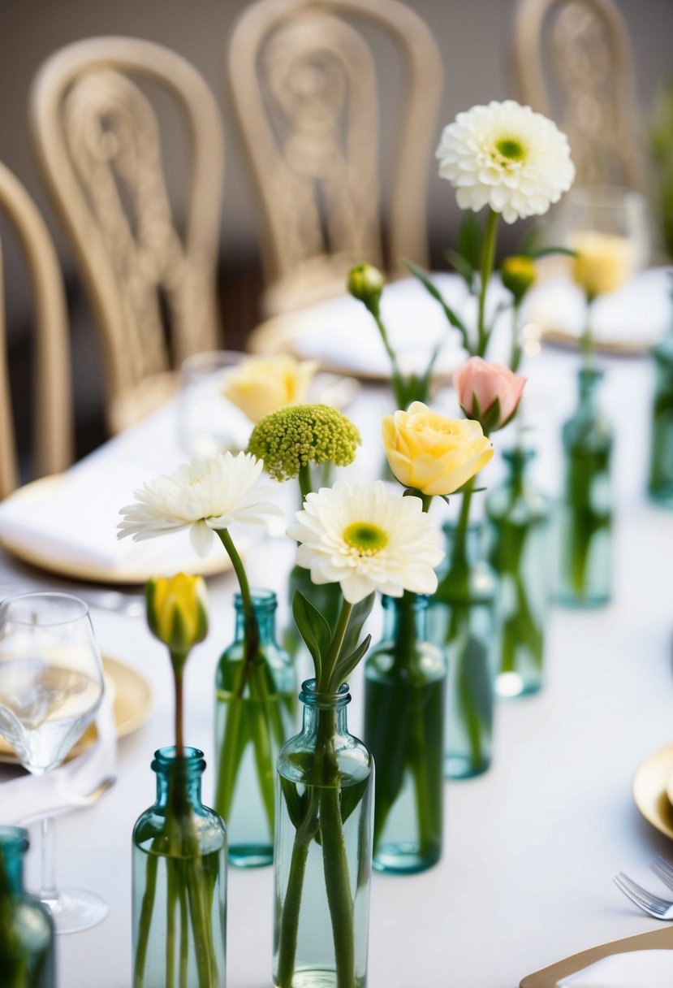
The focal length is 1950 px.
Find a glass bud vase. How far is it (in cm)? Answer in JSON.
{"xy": [406, 737], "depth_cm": 108.4}
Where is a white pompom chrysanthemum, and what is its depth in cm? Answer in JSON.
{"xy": [200, 500], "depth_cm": 91.4}
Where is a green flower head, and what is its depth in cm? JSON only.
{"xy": [303, 439], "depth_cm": 96.0}
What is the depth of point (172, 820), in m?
0.919
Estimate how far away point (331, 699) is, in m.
0.940
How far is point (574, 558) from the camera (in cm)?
148.1
